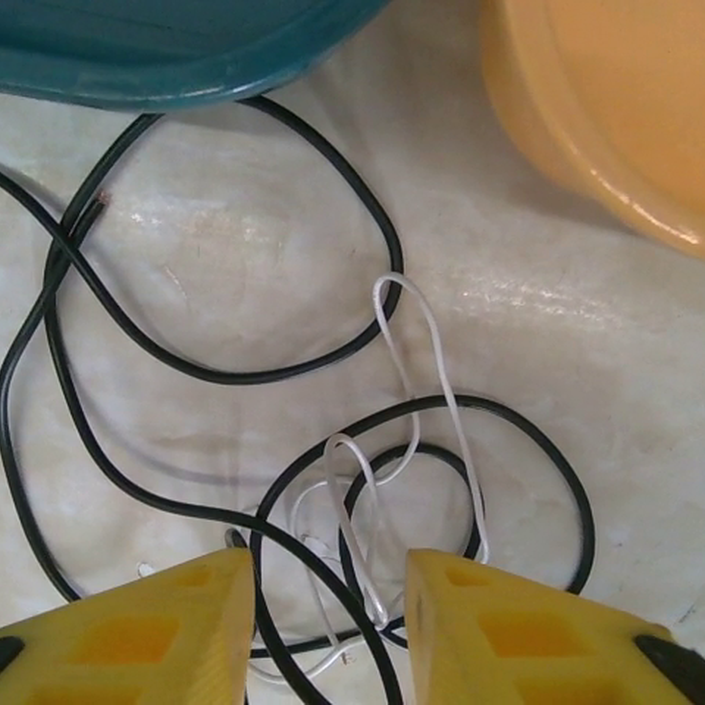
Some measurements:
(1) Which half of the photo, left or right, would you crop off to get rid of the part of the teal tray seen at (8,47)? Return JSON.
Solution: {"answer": "left"}
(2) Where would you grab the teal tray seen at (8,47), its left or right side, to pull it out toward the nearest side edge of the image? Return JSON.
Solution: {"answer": "left"}
